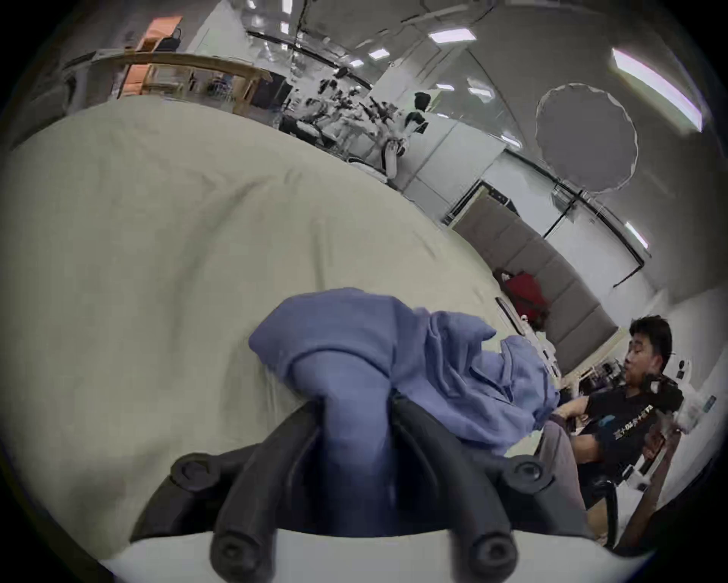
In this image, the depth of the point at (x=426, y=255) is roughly 17.9 inches.
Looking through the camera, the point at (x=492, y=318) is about 18.4 inches away.
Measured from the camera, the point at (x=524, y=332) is 24.9 inches away.
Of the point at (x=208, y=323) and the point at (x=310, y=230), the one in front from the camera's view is the point at (x=208, y=323).
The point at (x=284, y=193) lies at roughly 10.6 inches from the camera.
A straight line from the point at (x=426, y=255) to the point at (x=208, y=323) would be 16.9 inches long.
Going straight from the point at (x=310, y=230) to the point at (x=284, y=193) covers 3.4 inches.
